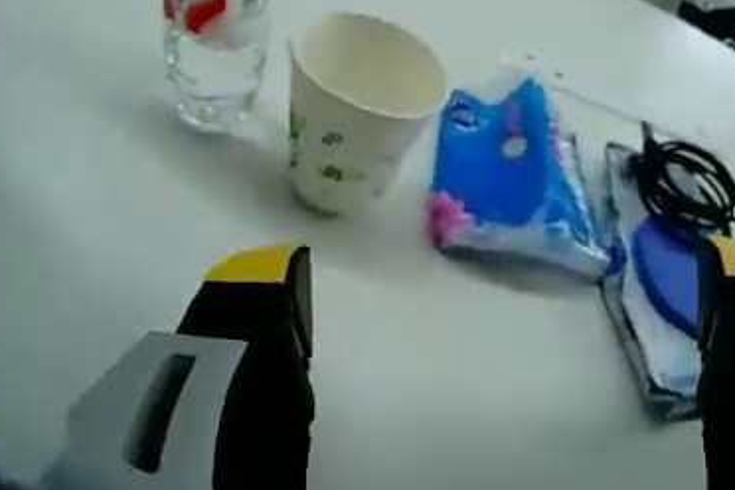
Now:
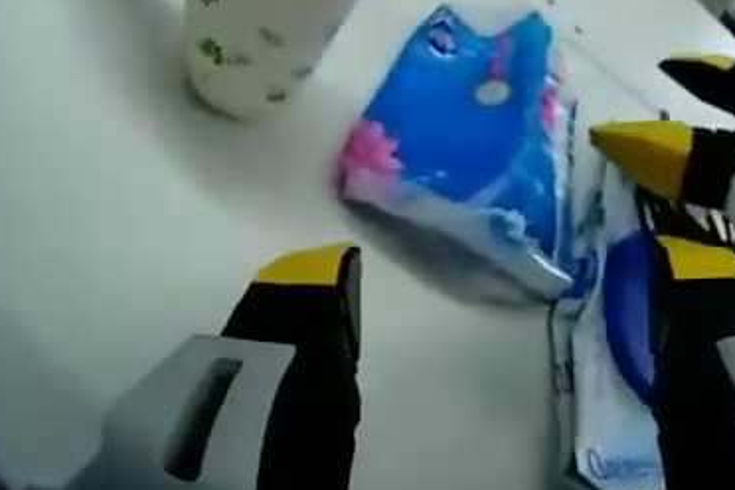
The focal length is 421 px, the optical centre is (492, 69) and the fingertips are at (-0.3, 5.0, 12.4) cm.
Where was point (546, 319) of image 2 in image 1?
[599, 292]
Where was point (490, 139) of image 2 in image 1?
[525, 180]
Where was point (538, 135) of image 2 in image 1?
[556, 168]
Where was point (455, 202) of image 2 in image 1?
[518, 228]
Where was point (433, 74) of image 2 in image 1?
[468, 144]
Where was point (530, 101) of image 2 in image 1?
[544, 145]
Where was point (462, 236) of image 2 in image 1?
[528, 249]
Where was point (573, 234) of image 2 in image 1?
[601, 230]
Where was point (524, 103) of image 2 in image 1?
[541, 148]
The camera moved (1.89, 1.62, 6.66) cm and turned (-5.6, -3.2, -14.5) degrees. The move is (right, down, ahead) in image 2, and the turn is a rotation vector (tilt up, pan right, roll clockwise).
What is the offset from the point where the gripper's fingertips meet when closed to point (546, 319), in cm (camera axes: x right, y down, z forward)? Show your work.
In image 1: (599, 292)
Lens distortion: too large to triangulate
Depth by eye ~ 15.1 cm
Right of the camera ~ 2.2 cm
Down from the camera ~ 10.3 cm
Offset = (right, down, depth) - fingertips = (2.2, 10.3, 15.1) - (-0.3, 5.0, 12.4) = (2.5, 5.3, 2.7) cm
Between the fingers? no
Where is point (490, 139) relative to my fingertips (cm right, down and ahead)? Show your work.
In image 1: (525, 180)
Lens distortion: small
Corrected for the turn = (525, 180) rotated by (5.6, 3.2, 14.5) degrees = (524, 145)
Disparity in x = 524 - 490 = 34 px
Pixels from centre = 524 - 492 = 32 px
Depth = (focal length * move right - pixels from centre * move ahead) / disparity = (421 * 1.89 - 32 * 6.66) / 34 = (795.69 - 213.12) / 34 = 582.57 / 34 = 17.1 cm
Right of the camera = (x - centre x) * depth / focal length = (490 - 492) * 17.1 / 421 = -0.1 cm
Down from the camera = (y - centre y) * depth / focal length = (139 - 69) * 17.1 / 421 = 2.8 cm
Offset = (right, down, depth) - fingertips = (-0.1, 2.8, 17.1) - (-0.3, 5.0, 12.4) = (0.2, -2.2, 4.7) cm
Between the fingers? no
